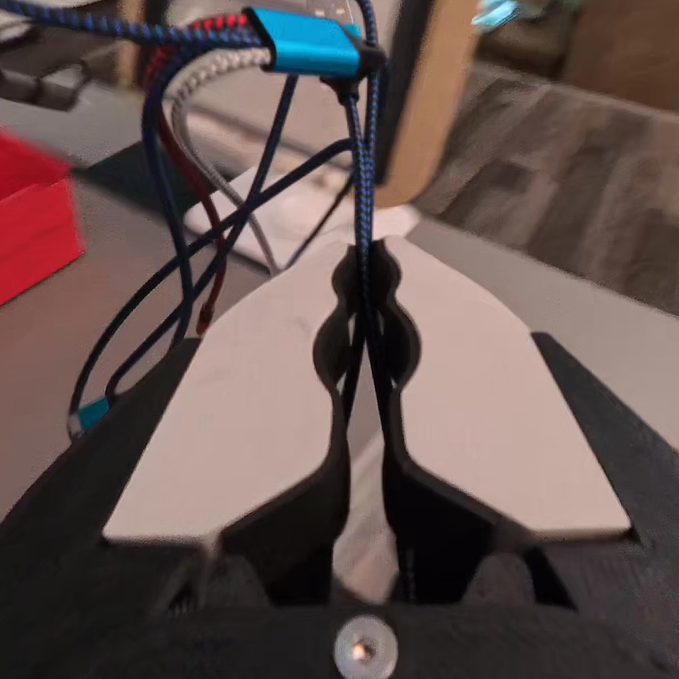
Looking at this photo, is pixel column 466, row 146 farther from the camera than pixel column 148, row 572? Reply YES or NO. YES
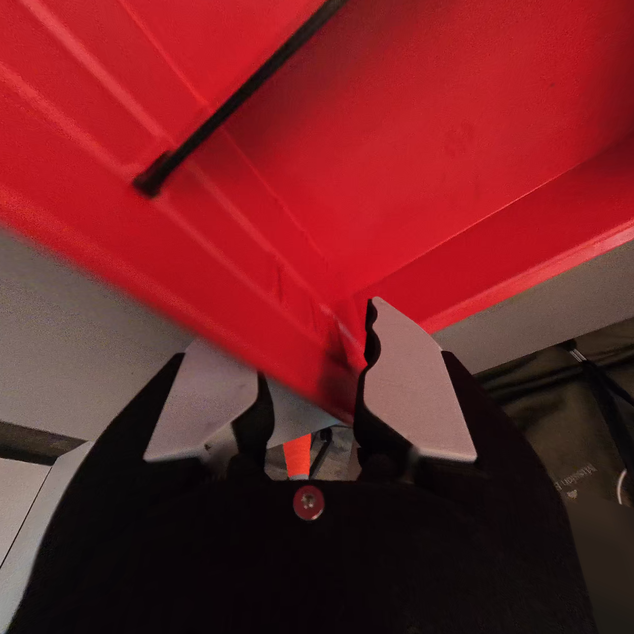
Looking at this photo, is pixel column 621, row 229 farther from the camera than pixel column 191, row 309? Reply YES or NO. YES
